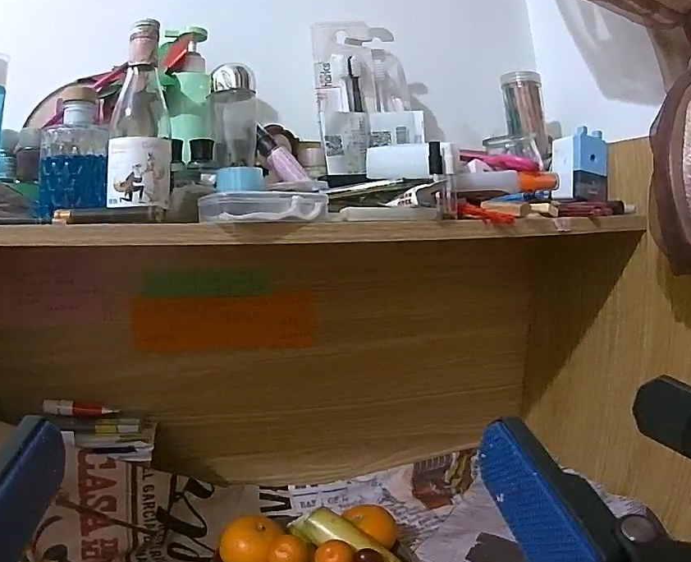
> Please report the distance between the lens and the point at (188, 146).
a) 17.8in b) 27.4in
a
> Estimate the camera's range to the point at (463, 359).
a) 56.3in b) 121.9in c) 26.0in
c
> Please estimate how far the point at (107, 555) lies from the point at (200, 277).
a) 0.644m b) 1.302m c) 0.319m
c
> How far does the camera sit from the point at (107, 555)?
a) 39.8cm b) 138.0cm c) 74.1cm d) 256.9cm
a
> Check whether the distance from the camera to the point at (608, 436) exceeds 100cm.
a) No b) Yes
a
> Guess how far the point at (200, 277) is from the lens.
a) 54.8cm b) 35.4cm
a
